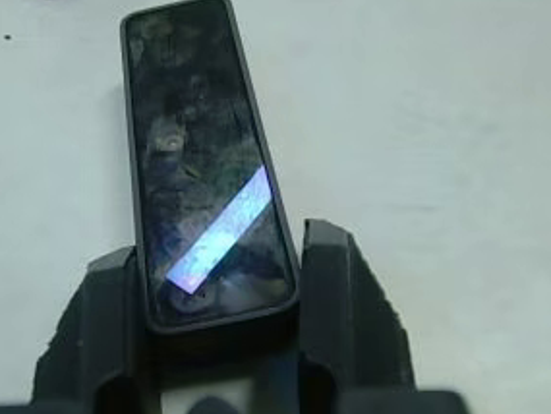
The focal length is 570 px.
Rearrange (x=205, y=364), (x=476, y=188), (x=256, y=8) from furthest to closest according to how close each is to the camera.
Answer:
1. (x=256, y=8)
2. (x=476, y=188)
3. (x=205, y=364)

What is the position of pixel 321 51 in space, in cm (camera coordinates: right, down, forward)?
(1.2, -4.0, 15.6)

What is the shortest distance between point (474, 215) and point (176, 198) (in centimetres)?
6.1

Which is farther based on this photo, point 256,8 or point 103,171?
point 256,8

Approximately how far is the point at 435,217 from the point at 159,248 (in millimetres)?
58

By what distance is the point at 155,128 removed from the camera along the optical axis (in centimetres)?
11.8

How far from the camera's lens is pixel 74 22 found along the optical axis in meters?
0.168

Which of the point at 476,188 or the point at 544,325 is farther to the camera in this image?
the point at 476,188

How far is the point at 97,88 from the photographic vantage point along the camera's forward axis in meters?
0.149

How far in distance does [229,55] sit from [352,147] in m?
0.034

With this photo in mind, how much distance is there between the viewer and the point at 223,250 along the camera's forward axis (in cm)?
10.0

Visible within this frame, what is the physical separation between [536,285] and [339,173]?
0.149ft

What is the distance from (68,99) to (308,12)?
70 millimetres

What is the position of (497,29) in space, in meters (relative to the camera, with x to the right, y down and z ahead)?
(0.057, -0.045, 0.160)

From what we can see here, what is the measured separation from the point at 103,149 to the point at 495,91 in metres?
0.094

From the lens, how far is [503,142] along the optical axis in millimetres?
135

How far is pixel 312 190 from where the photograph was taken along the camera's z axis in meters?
0.127

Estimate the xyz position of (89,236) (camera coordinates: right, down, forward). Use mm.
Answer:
(-40, 6, 120)

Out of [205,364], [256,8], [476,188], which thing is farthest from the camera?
[256,8]

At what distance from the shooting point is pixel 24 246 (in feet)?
0.388

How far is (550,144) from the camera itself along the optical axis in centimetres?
13.4

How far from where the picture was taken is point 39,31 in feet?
0.542
